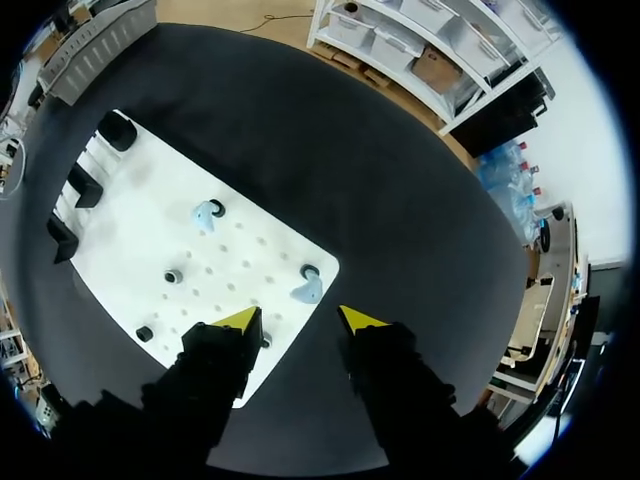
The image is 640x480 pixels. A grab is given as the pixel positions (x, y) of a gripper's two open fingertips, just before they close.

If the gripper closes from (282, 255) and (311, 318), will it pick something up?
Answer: Yes

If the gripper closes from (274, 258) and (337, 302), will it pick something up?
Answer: Yes

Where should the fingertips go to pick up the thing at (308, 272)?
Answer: [[286, 265], [327, 300]]

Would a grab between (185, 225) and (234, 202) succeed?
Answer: Yes

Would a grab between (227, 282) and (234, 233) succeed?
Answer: No

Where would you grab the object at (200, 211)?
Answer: [[188, 223], [234, 219]]

